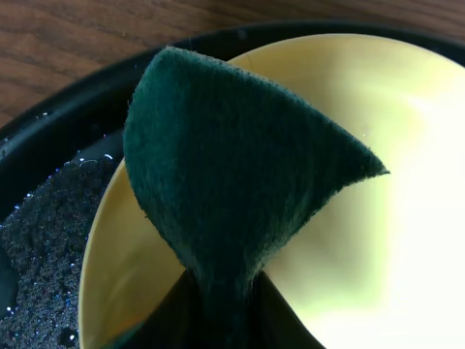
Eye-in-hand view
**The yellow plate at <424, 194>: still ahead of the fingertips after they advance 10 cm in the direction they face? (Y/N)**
N

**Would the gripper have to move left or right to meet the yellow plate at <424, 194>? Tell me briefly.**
Relative to the gripper, the yellow plate at <424, 194> is on the right.

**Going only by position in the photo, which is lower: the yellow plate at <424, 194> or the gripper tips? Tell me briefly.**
The gripper tips are lower in the photo.

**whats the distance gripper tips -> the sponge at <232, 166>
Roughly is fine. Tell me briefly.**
The gap from the gripper tips to the sponge at <232, 166> is around 4 cm.

